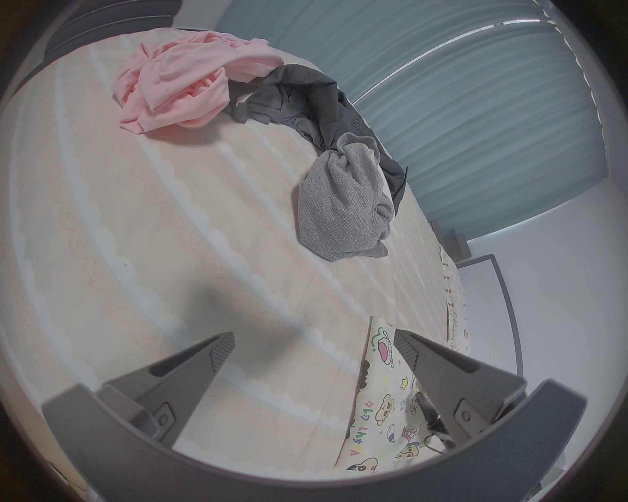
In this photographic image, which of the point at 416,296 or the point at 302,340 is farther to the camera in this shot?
the point at 416,296

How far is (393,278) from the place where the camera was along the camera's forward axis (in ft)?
1.176

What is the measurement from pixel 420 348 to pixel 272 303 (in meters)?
0.131

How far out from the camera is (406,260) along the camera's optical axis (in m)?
0.465

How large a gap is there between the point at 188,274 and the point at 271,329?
89 millimetres

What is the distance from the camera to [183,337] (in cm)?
9.8

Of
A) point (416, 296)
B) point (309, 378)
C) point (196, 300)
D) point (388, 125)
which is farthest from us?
point (388, 125)

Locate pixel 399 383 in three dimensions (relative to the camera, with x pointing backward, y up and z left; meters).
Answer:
(-0.202, -0.205, -0.133)

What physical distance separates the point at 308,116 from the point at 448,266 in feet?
3.961

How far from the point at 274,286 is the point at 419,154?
59.34 inches

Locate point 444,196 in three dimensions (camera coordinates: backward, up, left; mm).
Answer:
(-1218, 482, -1154)

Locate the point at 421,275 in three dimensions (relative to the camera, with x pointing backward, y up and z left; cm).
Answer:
(-54.9, -8.8, -39.4)

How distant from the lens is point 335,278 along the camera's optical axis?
0.235 metres

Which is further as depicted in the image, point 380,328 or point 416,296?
point 416,296

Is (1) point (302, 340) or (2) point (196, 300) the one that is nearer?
(2) point (196, 300)

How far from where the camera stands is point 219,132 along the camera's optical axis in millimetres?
172

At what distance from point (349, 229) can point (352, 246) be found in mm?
31

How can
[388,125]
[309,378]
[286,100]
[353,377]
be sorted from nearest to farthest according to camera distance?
[309,378] < [353,377] < [286,100] < [388,125]

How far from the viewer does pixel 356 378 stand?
0.198 m

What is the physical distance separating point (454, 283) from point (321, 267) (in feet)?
3.671

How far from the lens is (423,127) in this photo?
37.08 inches

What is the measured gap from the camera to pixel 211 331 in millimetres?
114

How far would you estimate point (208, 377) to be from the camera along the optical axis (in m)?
0.063
